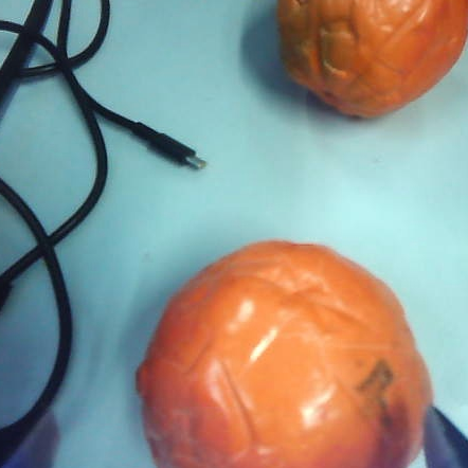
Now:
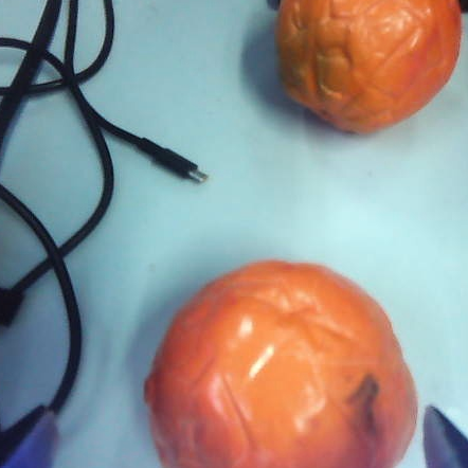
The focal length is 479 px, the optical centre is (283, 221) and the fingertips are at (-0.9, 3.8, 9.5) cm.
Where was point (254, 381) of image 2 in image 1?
[255, 365]
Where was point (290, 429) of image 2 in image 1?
[296, 418]
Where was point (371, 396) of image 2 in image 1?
[384, 384]
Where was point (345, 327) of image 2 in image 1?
[354, 309]
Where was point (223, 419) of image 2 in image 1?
[222, 408]
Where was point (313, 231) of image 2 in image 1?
[317, 218]
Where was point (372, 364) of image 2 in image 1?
[384, 349]
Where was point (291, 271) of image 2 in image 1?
[295, 250]
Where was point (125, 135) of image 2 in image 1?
[119, 118]
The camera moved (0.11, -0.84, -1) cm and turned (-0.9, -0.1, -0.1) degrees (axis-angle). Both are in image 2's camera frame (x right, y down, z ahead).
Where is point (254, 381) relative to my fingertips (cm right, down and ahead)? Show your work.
Same point in image 1: (255, 365)
Lens distortion: small
With the camera's turn undone = (255, 365) rotated by (0.9, 0.1, 0.1) degrees = (256, 357)
Disparity in y = 357 - 381 = -24 px
Pixels from centre = 357 - 221 = 136 px
Depth = (focal length · move down - pixels from centre · move ahead) / disparity = (479 · (-0.84) - 136 · (-1)) / (-24) = (-402.36 - (-136)) / (-24) = -266.36 / (-24) = 11.1 cm
Right of the camera = (x - centre x) · depth / focal length = (254 - 283) · 11.1 / 479 = -0.7 cm
Down from the camera = (y - centre y) · depth / focal length = (381 - 221) · 11.1 / 479 = 3.7 cm
From the fingertips = (right, down, depth) - fingertips = (-0.7, 3.7, 11.1) - (-0.9, 3.8, 9.5) = (0.2, -0.1, 1.6) cm
Between the fingers? maybe
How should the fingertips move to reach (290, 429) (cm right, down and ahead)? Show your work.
Same point in image 1: (296, 418)
Lens distortion: small
With the camera's turn undone = (296, 418) rotated by (0.9, 0.1, 0.1) degrees = (296, 409)
Disparity in y = 409 - 429 = -20 px
Pixels from centre = 409 - 221 = 188 px
Depth = (focal length · move down - pixels from centre · move ahead) / disparity = (479 · (-0.84) - 188 · (-1)) / (-20) = (-402.36 - (-188)) / (-20) = -214.36 / (-20) = 10.7 cm
Right of the camera = (x - centre x) · depth / focal length = (290 - 283) · 10.7 / 479 = 0.2 cm
Down from the camera = (y - centre y) · depth / focal length = (429 - 221) · 10.7 / 479 = 4.6 cm
From the fingertips = (right, down, depth) - fingertips = (0.2, 4.6, 10.7) - (-0.9, 3.8, 9.5) = (1.1, 0.8, 1.2) cm
Between the fingers? maybe
